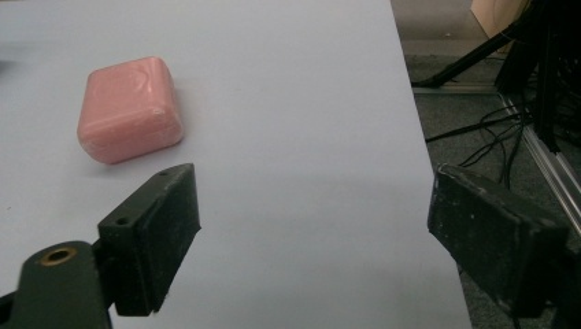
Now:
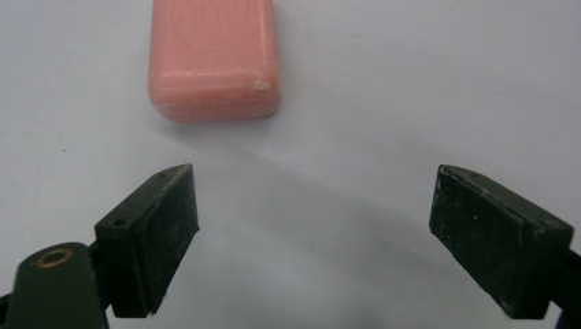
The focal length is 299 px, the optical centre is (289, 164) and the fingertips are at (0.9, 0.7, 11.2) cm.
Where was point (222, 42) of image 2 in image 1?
[130, 97]
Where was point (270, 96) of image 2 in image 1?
[167, 119]
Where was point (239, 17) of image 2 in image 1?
[142, 83]
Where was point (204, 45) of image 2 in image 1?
[118, 101]
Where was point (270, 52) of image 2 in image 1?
[164, 95]
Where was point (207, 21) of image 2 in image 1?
[120, 89]
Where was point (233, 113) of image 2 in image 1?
[144, 141]
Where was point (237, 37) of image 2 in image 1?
[141, 92]
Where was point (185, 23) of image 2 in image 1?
[105, 94]
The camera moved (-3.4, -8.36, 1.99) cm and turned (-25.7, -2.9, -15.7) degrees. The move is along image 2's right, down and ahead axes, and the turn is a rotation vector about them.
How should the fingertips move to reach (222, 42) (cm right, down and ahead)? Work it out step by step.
Match in image 1: (130, 97)
Lens distortion: small
Without the rotation = (130, 97) rotated by (25.7, 2.9, 15.7) degrees = (159, -121)
Parallax in y = -121 - 42 = -163 px
Pixels from centre = -121 - 164 = -285 px
Depth = (focal length * move down - pixels from centre * move ahead) / parallax = (299 * (-8.36) - (-285) * 1.99) / (-163) = (-2499.64 - (-567.15)) / (-163) = -1932.49 / (-163) = 11.9 cm
Right of the camera = (x - centre x) * depth / focal length = (222 - 289) * 11.9 / 299 = -2.7 cm
Down from the camera = (y - centre y) * depth / focal length = (42 - 164) * 11.9 / 299 = -4.9 cm
Offset = (right, down, depth) - fingertips = (-2.7, -4.9, 11.9) - (0.9, 0.7, 11.2) = (-3.6, -5.6, 0.7) cm
If I closed now, would that point be between the fingertips? no
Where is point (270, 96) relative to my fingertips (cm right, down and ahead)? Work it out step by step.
Match in image 1: (167, 119)
Lens distortion: small
Without the rotation = (167, 119) rotated by (25.7, 2.9, 15.7) degrees = (200, -75)
Parallax in y = -75 - 96 = -171 px
Pixels from centre = -75 - 164 = -239 px
Depth = (focal length * move down - pixels from centre * move ahead) / parallax = (299 * (-8.36) - (-239) * 1.99) / (-171) = (-2499.64 - (-475.61)) / (-171) = -2024.03 / (-171) = 11.8 cm
Right of the camera = (x - centre x) * depth / focal length = (270 - 289) * 11.8 / 299 = -0.7 cm
Down from the camera = (y - centre y) * depth / focal length = (96 - 164) * 11.8 / 299 = -2.7 cm
Offset = (right, down, depth) - fingertips = (-0.7, -2.7, 11.8) - (0.9, 0.7, 11.2) = (-1.6, -3.4, 0.6) cm
If I closed now, would that point be between the fingertips? no
